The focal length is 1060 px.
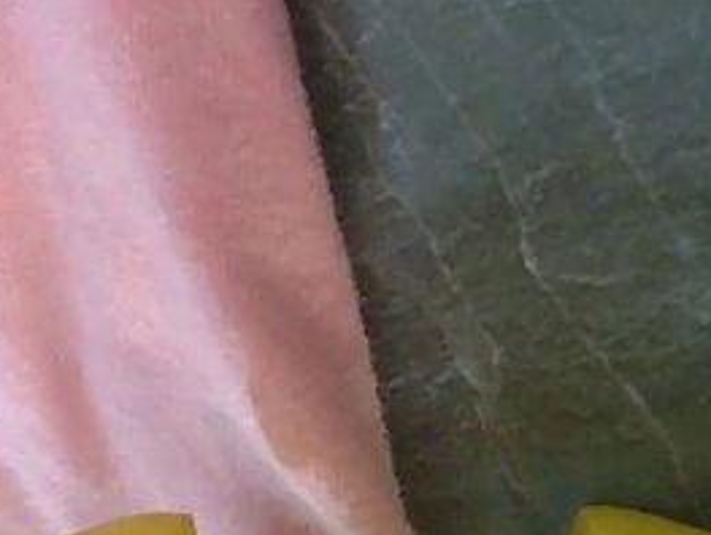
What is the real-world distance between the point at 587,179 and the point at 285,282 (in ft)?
0.093

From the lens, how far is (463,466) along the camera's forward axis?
0.314 feet

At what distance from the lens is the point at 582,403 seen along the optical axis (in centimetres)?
8.7

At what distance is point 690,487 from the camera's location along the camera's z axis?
0.277 feet

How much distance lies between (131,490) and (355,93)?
0.168 feet

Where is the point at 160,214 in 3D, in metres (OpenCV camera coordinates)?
(-0.017, -0.005, 0.093)

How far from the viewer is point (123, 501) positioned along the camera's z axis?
0.114 m

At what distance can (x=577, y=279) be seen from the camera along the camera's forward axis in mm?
83

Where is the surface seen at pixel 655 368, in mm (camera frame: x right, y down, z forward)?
(23, 8, 82)

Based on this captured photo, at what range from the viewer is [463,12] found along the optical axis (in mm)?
79

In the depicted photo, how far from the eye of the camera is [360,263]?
93mm

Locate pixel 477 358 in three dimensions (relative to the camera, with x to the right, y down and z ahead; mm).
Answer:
(10, 7, 90)

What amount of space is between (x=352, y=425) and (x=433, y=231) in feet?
0.064

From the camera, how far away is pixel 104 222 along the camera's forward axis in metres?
0.100

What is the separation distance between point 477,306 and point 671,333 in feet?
0.053

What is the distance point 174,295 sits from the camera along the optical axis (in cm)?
9.6

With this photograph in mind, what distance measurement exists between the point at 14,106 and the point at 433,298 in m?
0.046
